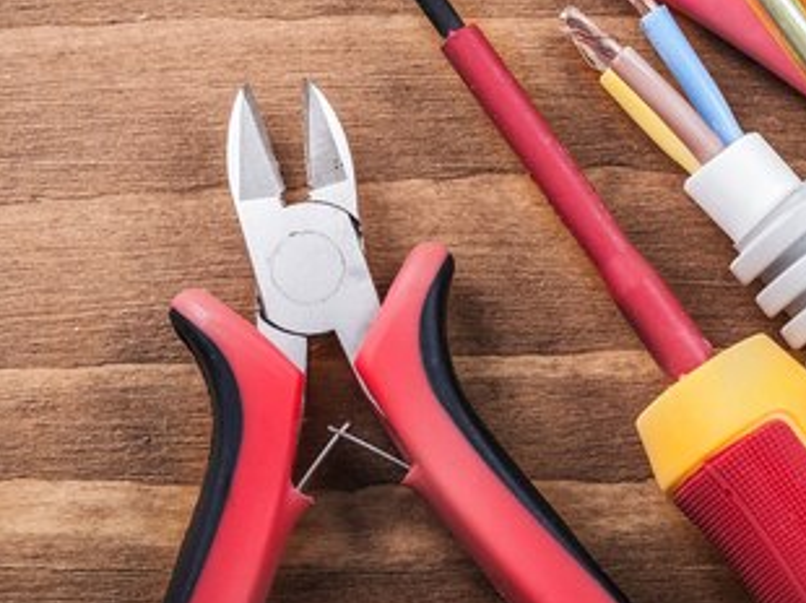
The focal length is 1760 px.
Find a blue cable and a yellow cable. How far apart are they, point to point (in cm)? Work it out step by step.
Blue cable: pixel (690, 71), depth: about 25.8 cm
Yellow cable: pixel (648, 120), depth: about 26.3 cm
Difference in the image plane: about 0.9 cm
Depth difference = 26.3 - 25.8 = 0.5 cm
Straight-line distance = sqrt(difference in the image plane^2 + depth difference^2) = sqrt(0.9^2 + 0.5^2) = 1.0 cm
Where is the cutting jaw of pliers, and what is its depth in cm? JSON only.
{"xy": [302, 232], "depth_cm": 25.0}
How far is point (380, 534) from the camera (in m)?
0.252
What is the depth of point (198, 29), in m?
0.275
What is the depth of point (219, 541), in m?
0.236
